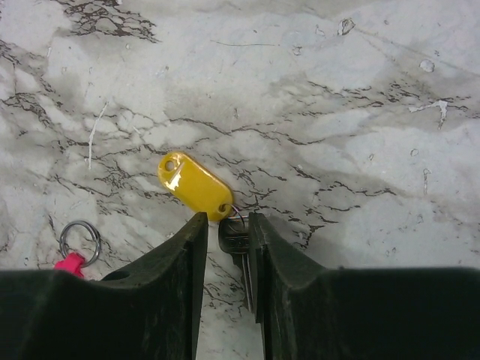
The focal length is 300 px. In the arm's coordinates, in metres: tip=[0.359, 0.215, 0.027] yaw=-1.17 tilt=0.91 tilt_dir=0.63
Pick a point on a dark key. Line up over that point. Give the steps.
Dark key: pixel (234, 238)
Spot straight below the gripper: (233, 215)
Offset right in the picture ≈ 0.000 m
Offset up in the picture ≈ -0.012 m
Picture right, in the arm's axes = (cos(yaw), sin(yaw)) = (cos(-1.17), sin(-1.17)) = (0.390, -0.921)
Picture up, in the arm's axes = (-sin(yaw), cos(yaw)) = (0.921, 0.390)
Move = offset right × picture right + offset up × picture up = 0.000 × (0.390, -0.921) + (-0.012) × (0.921, 0.390) = (-0.011, -0.005) m
New position = tip + move = (0.359, 0.215) + (-0.011, -0.005) = (0.348, 0.210) m
Distance to move = √((-0.011)² + (-0.005)²) = 0.012 m
Already lined up (within 0.02 m)? 0.012 < 0.02, so yes
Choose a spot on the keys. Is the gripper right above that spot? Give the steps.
Keys: pixel (196, 188)
Spot straight below the gripper: (233, 215)
Offset right in the picture ≈ -0.020 m
Offset up in the picture ≈ 0.015 m
Picture right, in the arm's axes = (cos(yaw), sin(yaw)) = (cos(-1.17), sin(-1.17)) = (0.390, -0.921)
Picture up, in the arm's axes = (-sin(yaw), cos(yaw)) = (0.921, 0.390)
Move = offset right × picture right + offset up × picture up = -0.020 × (0.390, -0.921) + 0.015 × (0.921, 0.390) = (0.006, 0.024) m
New position = tip + move = (0.359, 0.215) + (0.006, 0.024) = (0.365, 0.239) m
Distance to move = √(0.006² + 0.024²) = 0.025 m
Lined up (within 0.02 m)? 0.025 ≥ 0.02, so no
